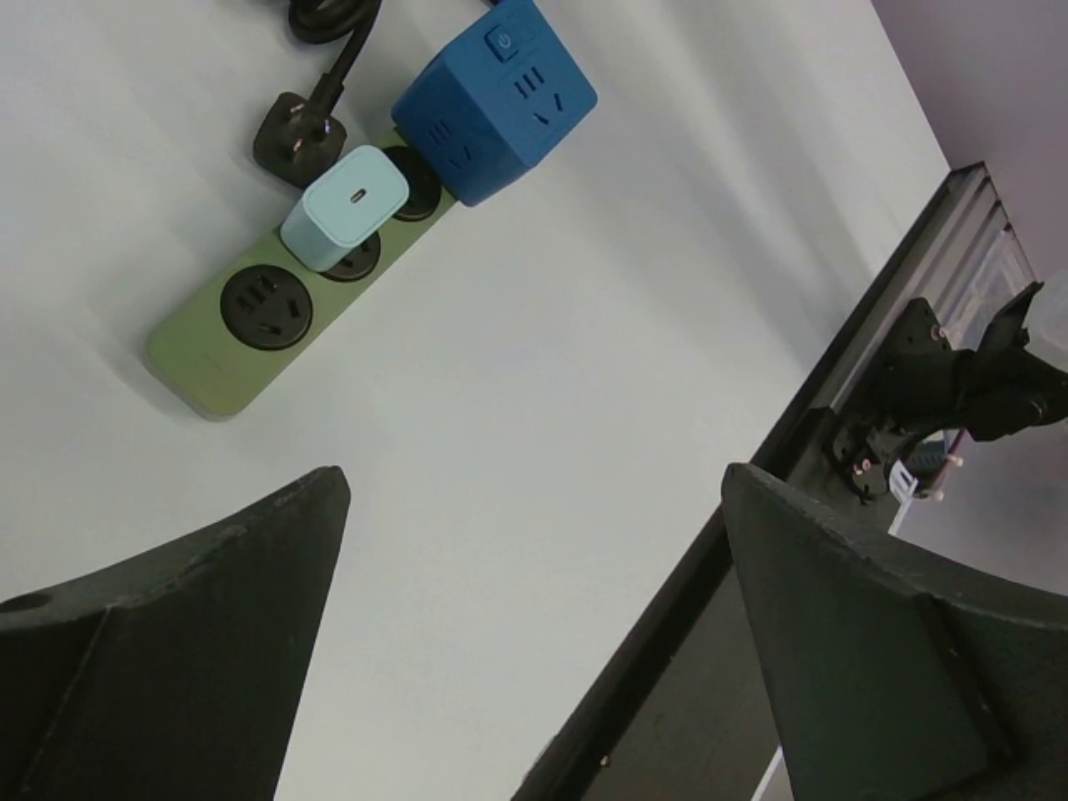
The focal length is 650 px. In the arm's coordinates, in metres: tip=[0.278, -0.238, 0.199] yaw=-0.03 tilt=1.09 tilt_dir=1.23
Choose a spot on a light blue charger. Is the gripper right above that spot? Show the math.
Light blue charger: pixel (361, 191)
Spot straight below the gripper: (336, 487)
Error right in the picture ≈ -0.012 m, ignoring height (the point only appears right of the landing spot because of the viewpoint)
Error up in the picture ≈ 0.117 m
Picture right, in the arm's axes = (cos(yaw), sin(yaw)) = (cos(-0.03), sin(-0.03)) = (1.000, -0.030)
Picture up, in the arm's axes = (-sin(yaw), cos(yaw)) = (0.030, 1.000)
Move = error right × picture right + error up × picture up = -0.012 × (1.000, -0.030) + 0.117 × (0.030, 1.000) = (-0.008, 0.117) m
Target = tip + move = (0.278, -0.238) + (-0.008, 0.117) = (0.270, -0.121) m
Length of the move = √((-0.008)² + 0.117²) = 0.117 m
Lined up (within 0.02 m)? 0.117 ≥ 0.02, so no
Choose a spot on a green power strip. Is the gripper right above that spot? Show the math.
Green power strip: pixel (217, 374)
Spot straight below the gripper: (336, 487)
Error right in the picture ≈ -0.056 m
Error up in the picture ≈ 0.046 m
Picture right, in the arm's axes = (cos(yaw), sin(yaw)) = (cos(-0.03), sin(-0.03)) = (1.000, -0.030)
Picture up, in the arm's axes = (-sin(yaw), cos(yaw)) = (0.030, 1.000)
Move = error right × picture right + error up × picture up = -0.056 × (1.000, -0.030) + 0.046 × (0.030, 1.000) = (-0.055, 0.048) m
Target = tip + move = (0.278, -0.238) + (-0.055, 0.048) = (0.223, -0.190) m
Length of the move = √((-0.055)² + 0.048²) = 0.073 m
Lined up (within 0.02 m)? 0.073 ≥ 0.02, so no
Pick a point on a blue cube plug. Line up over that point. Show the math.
Blue cube plug: pixel (503, 95)
Spot straight below the gripper: (336, 487)
Error right in the picture ≈ 0.042 m
Error up in the picture ≈ 0.164 m
Picture right, in the arm's axes = (cos(yaw), sin(yaw)) = (cos(-0.03), sin(-0.03)) = (1.000, -0.030)
Picture up, in the arm's axes = (-sin(yaw), cos(yaw)) = (0.030, 1.000)
Move = error right × picture right + error up × picture up = 0.042 × (1.000, -0.030) + 0.164 × (0.030, 1.000) = (0.047, 0.163) m
Target = tip + move = (0.278, -0.238) + (0.047, 0.163) = (0.325, -0.075) m
Length of the move = √(0.047² + 0.163²) = 0.170 m
Lined up before the move (within 0.02 m)? 0.170 ≥ 0.02, so no
